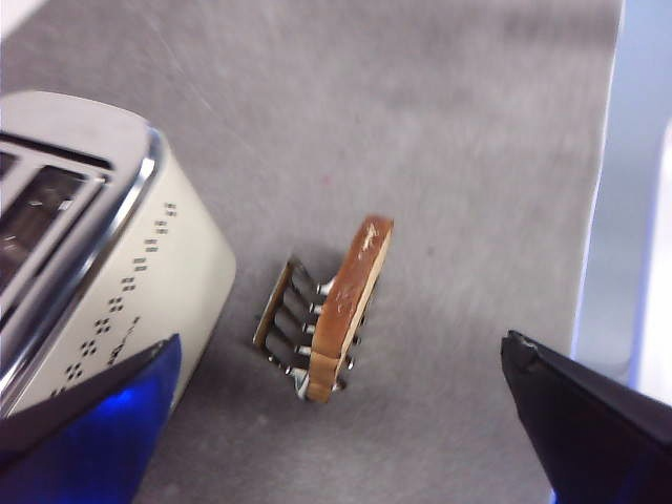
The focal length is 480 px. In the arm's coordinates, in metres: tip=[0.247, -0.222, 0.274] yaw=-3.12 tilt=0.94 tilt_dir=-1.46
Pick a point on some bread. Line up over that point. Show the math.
Bread: pixel (352, 305)
Spot straight below the gripper: (392, 480)
Error right in the image ≈ -0.010 m
Error up in the image ≈ 0.071 m
Image right, in the arm's axes = (cos(yaw), sin(yaw)) = (cos(-3.12), sin(-3.12)) = (-1.000, -0.022)
Image up, in the arm's axes = (-sin(yaw), cos(yaw)) = (0.022, -1.000)
Move = error right * image right + error up * image up = -0.010 * (-1.000, -0.022) + 0.071 * (0.022, -1.000) = (0.012, -0.071) m
Target = tip + move = (0.247, -0.222) + (0.012, -0.071) = (0.259, -0.293) m
Length of the move = sqrt(0.012^2 + (-0.071)^2) = 0.072 m
Lined up to begin with (within 0.02 m)? 0.072 >= 0.02, so no
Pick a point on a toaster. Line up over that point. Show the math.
Toaster: pixel (138, 264)
Spot straight below the gripper: (392, 480)
Error right in the image ≈ -0.136 m
Error up in the image ≈ 0.100 m
Image right, in the arm's axes = (cos(yaw), sin(yaw)) = (cos(-3.12), sin(-3.12)) = (-1.000, -0.022)
Image up, in the arm's axes = (-sin(yaw), cos(yaw)) = (0.022, -1.000)
Move = error right * image right + error up * image up = -0.136 * (-1.000, -0.022) + 0.100 * (0.022, -1.000) = (0.138, -0.097) m
Target = tip + move = (0.247, -0.222) + (0.138, -0.097) = (0.385, -0.319) m
Length of the move = sqrt(0.138^2 + (-0.097)^2) = 0.169 m
Lined up to begin with (within 0.02 m)? 0.169 >= 0.02, so no
